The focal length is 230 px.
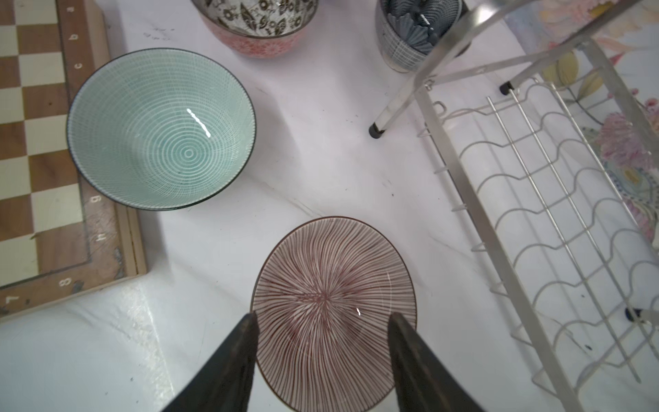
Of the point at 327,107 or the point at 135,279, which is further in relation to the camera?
the point at 327,107

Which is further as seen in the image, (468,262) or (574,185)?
(574,185)

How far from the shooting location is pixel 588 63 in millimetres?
351

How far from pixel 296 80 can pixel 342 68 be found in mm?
61

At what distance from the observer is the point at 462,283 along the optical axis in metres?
0.246

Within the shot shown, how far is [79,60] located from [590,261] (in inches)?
22.77

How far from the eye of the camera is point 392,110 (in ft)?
0.737

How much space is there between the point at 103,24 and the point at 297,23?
182mm

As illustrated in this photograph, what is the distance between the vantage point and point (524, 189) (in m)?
0.298

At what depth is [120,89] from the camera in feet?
0.554

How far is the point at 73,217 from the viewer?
15.5 cm

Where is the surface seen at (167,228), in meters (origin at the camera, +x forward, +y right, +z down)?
(0.194, -0.129, 0.027)

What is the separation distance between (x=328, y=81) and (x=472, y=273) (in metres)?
0.258

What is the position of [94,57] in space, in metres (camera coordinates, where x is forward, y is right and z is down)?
(0.185, -0.182, -0.104)

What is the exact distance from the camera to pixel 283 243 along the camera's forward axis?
0.156 meters

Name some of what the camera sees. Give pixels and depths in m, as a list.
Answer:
- pink radial-lined bowl [333,285]: 0.202 m
- empty dish rack [486,217]: 0.163 m
- bench [321,160]: 0.242 m

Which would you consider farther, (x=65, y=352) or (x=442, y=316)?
(x=442, y=316)

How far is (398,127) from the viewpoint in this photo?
27.5 cm
